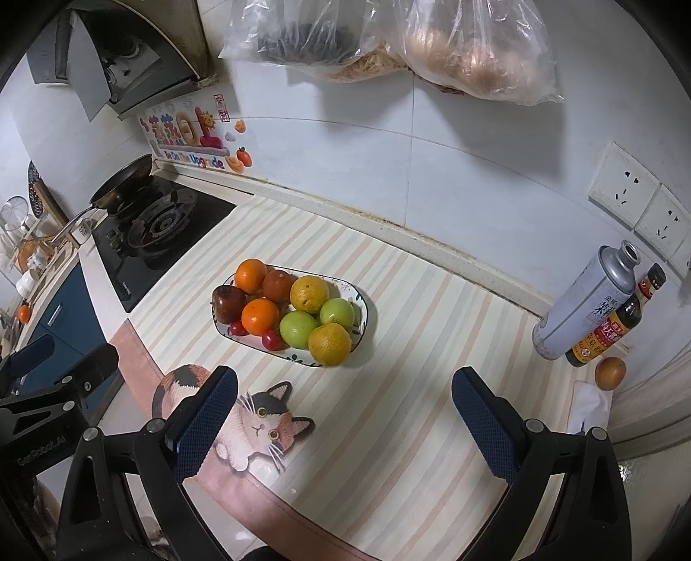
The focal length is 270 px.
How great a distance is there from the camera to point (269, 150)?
52.8 centimetres

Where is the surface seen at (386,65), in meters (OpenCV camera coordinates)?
(0.051, -0.274, 0.231)

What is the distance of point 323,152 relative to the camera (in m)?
0.456

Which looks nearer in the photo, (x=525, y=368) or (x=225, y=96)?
(x=525, y=368)

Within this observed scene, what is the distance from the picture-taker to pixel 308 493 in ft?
0.957

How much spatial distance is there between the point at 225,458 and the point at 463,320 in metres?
0.446

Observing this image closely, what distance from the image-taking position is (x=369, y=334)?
0.425 m

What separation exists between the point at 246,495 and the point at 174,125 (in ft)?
3.407

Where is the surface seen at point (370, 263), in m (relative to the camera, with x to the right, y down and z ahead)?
(0.050, -0.057, 0.506)

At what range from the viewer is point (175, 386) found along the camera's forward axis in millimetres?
391

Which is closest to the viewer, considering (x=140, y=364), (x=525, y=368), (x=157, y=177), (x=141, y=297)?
(x=525, y=368)

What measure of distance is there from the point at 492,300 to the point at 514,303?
50mm

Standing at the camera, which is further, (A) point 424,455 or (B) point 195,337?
(B) point 195,337

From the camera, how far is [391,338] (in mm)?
419

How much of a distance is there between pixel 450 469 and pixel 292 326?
31.2cm

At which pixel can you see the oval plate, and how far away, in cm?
[362, 311], 42.2 cm

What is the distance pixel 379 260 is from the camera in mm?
509

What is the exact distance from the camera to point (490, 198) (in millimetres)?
333
